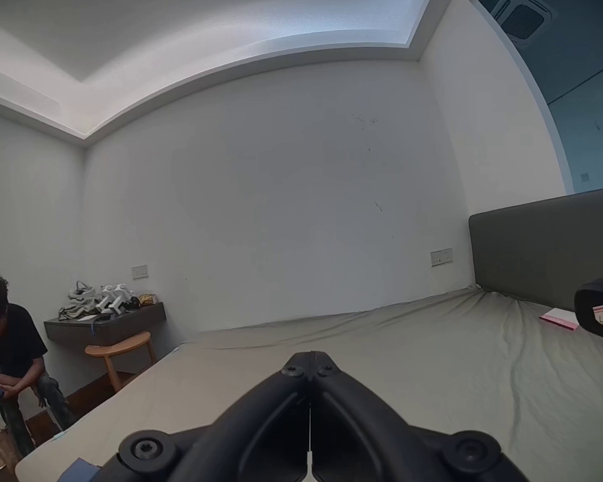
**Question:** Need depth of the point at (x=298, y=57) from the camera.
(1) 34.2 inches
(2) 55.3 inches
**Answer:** (2) 55.3 inches

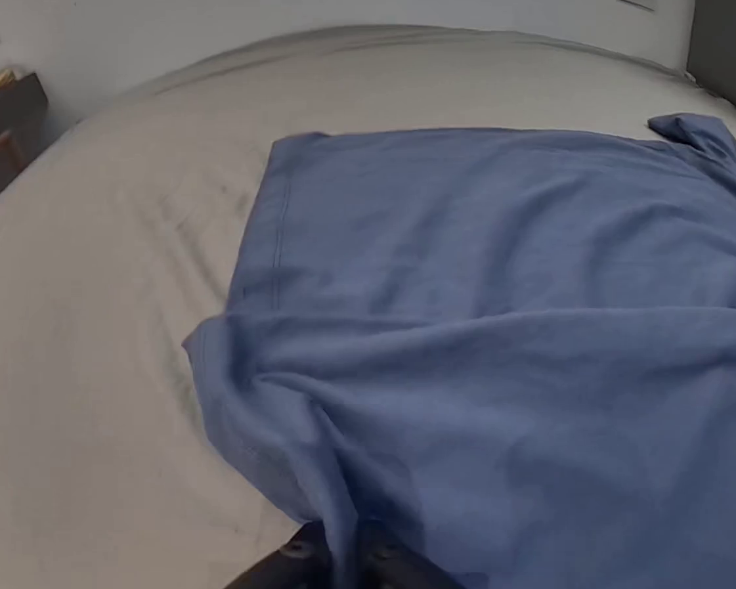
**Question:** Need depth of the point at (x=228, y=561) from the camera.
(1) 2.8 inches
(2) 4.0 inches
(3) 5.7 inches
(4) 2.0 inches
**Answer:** (2) 4.0 inches

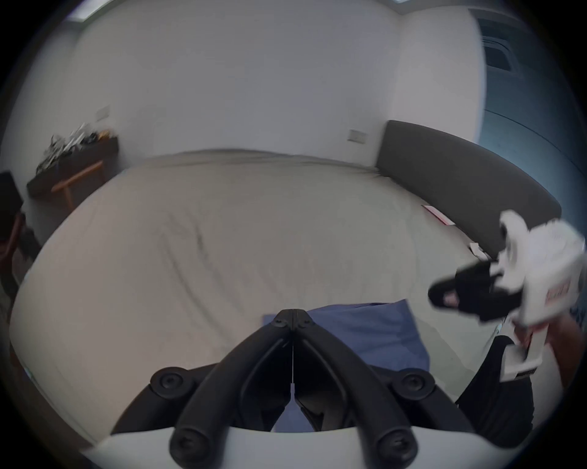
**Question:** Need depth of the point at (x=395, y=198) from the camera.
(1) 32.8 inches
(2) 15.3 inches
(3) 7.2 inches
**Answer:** (1) 32.8 inches

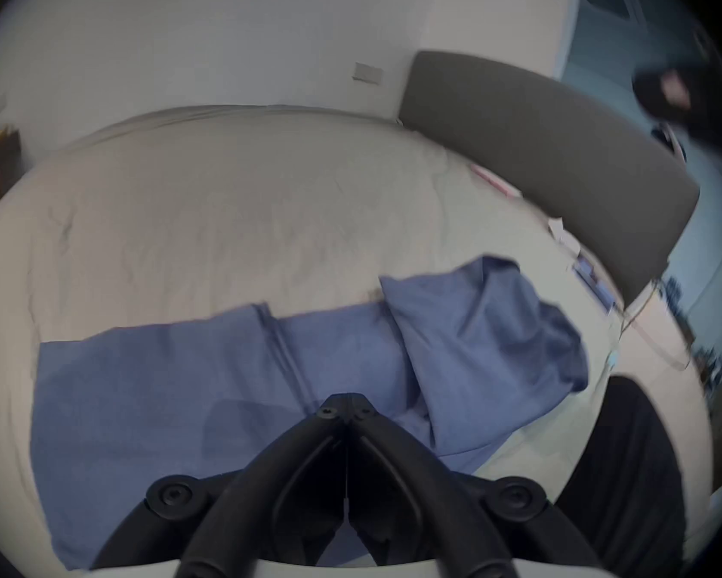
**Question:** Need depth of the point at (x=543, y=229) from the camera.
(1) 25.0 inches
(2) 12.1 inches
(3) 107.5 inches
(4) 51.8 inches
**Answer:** (1) 25.0 inches

